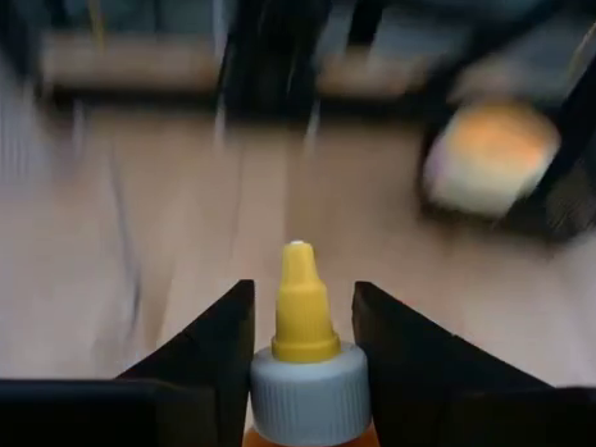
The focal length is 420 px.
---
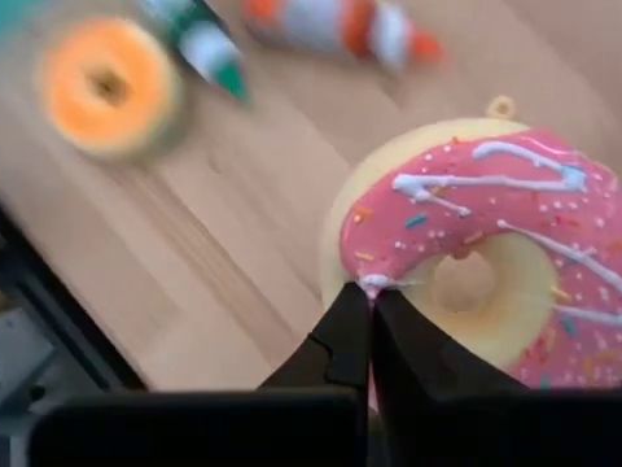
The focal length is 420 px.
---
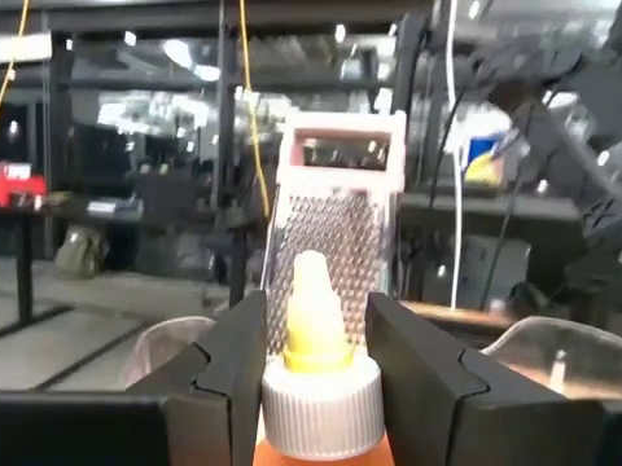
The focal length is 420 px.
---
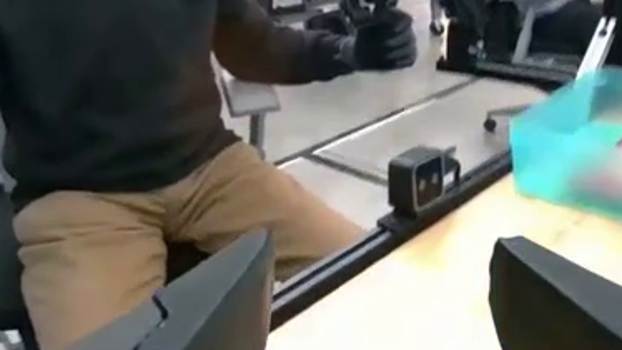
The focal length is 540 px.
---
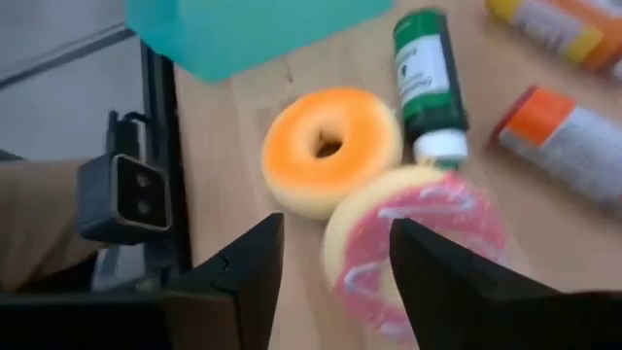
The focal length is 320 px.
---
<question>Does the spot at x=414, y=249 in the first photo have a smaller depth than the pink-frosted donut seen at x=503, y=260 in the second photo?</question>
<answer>no</answer>
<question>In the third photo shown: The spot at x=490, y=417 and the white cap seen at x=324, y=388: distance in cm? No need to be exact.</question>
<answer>4 centimetres</answer>
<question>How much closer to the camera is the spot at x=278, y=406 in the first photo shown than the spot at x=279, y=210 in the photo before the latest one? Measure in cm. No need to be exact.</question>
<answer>85 centimetres</answer>
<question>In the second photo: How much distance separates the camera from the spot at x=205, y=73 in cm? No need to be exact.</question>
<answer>25 centimetres</answer>
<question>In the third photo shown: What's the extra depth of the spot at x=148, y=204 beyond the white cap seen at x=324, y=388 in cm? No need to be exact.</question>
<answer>187 centimetres</answer>
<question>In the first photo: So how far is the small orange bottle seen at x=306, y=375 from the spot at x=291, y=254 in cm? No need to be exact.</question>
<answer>3 centimetres</answer>
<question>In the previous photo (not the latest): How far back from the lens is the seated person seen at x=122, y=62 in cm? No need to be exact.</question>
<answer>81 centimetres</answer>
